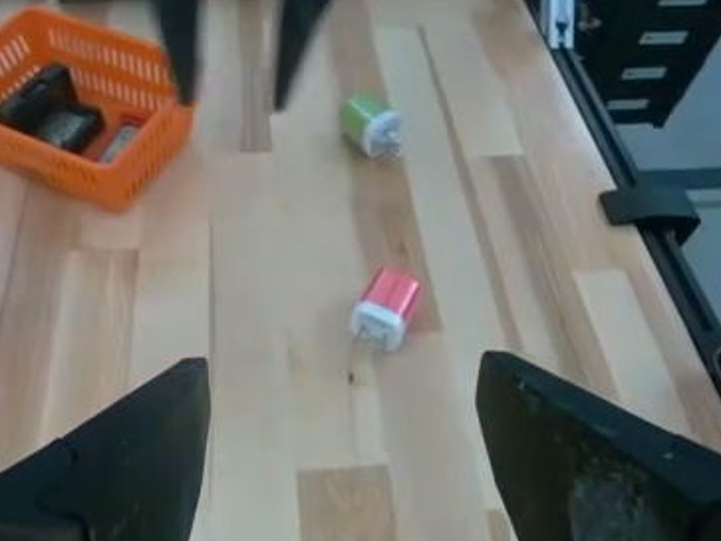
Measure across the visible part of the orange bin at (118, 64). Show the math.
Real span: about 11.7 cm
Edge pixels: (26, 176), (92, 24)
Span in pixels = sqrt((92 - 26)^2 + (176 - 24)^2) = 166 px
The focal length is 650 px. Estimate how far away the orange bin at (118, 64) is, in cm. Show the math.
Depth = focal length * real span / span in pixels = 650 * 11.7 / 166 = 45.8 cm
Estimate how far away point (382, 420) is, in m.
0.337
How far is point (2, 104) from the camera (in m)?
0.425
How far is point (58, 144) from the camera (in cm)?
43.3
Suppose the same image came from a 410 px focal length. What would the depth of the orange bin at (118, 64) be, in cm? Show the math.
Depth = focal length * real span / span in pixels = 410 * 11.7 / 166 = 28.9 cm
